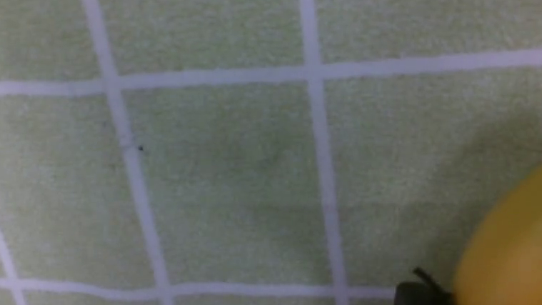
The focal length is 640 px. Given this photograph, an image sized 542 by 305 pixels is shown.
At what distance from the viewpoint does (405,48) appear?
10.5 centimetres

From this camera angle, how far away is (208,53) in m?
0.115

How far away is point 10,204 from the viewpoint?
0.465 feet

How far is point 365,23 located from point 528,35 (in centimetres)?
2.5

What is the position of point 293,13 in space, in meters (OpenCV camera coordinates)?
(0.004, -0.023, 0.108)

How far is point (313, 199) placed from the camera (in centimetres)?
12.1

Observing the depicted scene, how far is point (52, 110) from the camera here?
0.423 feet

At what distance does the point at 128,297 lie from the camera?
14.3 cm

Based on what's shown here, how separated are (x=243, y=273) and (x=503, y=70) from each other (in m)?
0.064

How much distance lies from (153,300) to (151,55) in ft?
0.182

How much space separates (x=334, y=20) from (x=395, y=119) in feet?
0.065

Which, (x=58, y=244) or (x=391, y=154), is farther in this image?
(x=58, y=244)

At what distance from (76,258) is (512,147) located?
0.308ft

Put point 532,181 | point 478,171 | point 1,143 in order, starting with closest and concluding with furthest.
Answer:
point 532,181 < point 478,171 < point 1,143

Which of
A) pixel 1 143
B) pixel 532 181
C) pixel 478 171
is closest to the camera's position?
pixel 532 181

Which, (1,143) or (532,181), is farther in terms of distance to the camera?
(1,143)

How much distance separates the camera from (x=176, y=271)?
13.6cm

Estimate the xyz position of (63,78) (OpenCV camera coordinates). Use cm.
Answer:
(-4.0, -1.4, 12.5)

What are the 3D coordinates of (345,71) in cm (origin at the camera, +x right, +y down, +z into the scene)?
(1.3, -1.4, 10.9)

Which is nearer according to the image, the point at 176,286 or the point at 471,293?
the point at 471,293

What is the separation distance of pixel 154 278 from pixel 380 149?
58 millimetres

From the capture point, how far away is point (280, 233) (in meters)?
0.126

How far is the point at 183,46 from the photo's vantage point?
0.116m
